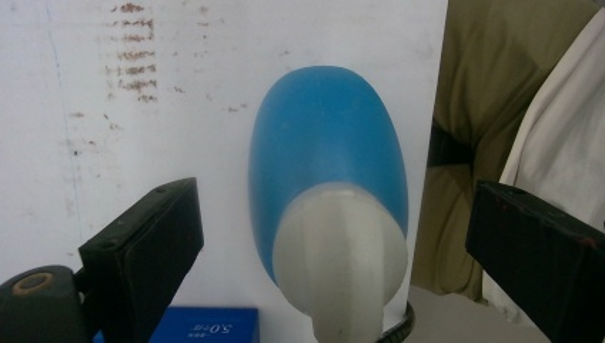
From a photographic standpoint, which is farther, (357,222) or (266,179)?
(266,179)

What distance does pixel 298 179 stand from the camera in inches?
3.42

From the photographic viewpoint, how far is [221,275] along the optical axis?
0.284 metres

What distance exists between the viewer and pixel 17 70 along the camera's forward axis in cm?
24.2

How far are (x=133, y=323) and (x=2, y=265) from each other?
32.4 centimetres

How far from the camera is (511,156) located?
0.324 m

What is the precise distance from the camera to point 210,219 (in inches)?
10.70

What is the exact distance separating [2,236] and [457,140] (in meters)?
0.510

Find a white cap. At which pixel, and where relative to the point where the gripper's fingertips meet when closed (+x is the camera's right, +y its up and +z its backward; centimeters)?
(341, 250), offset (-0.1, -1.0, 4.5)

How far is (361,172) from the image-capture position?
8.8 centimetres

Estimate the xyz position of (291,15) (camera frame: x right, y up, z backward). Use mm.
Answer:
(-9, 121, -237)

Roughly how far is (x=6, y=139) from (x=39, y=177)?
0.126ft

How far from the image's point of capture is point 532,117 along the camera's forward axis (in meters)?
0.313

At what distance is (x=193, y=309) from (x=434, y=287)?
0.324 m

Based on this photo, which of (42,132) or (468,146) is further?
(468,146)

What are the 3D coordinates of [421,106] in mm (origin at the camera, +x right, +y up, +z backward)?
(97, 54, -253)

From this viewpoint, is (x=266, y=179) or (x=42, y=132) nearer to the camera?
(x=266, y=179)

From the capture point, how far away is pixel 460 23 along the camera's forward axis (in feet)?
1.064
